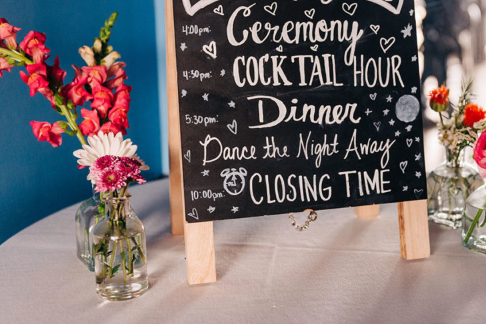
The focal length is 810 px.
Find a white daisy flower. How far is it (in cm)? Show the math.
Pixel: (107, 149)
Opposite edges: (72, 153), (137, 149)
Size in the image = sqrt((137 - 72)**2 + (153 - 149)**2) = 65 px
Real size ~ 7.9 cm
Distance from the camera = focal length * real size / size in the image = 810 * 7.9 / 65 = 98.4 cm
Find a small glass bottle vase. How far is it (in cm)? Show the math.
Pixel: (120, 252)
Opposite edges: (117, 198), (121, 299)
Size in the image = sqrt((121 - 117)**2 + (299 - 198)**2) = 101 px
Real size ~ 12.1 cm
Distance from the camera = focal length * real size / size in the image = 810 * 12.1 / 101 = 97.0 cm
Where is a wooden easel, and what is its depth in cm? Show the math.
Pixel: (206, 229)
Opposite edges: (168, 109), (427, 257)
Size in the image = sqrt((427 - 168)**2 + (257 - 109)**2) = 298 px
Real size ~ 39.0 cm
Distance from the camera = focal length * real size / size in the image = 810 * 39.0 / 298 = 106.0 cm
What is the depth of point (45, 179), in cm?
135.9
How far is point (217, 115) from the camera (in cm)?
103.1
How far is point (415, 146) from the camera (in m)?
1.09
